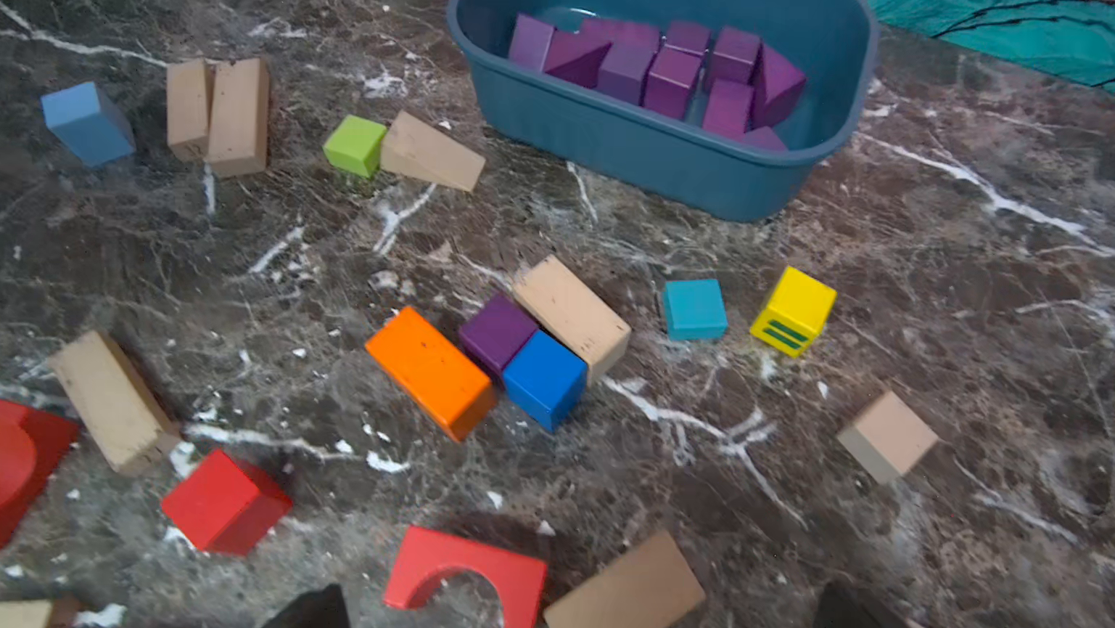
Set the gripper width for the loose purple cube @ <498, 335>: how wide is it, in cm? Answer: 3.4 centimetres.
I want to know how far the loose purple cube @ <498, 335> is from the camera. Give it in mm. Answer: 243 millimetres.
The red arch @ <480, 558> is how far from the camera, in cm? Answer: 19.9 centimetres.
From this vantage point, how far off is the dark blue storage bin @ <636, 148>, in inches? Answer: 11.2 inches.
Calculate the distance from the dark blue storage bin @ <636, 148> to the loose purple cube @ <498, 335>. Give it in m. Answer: 0.132 metres.
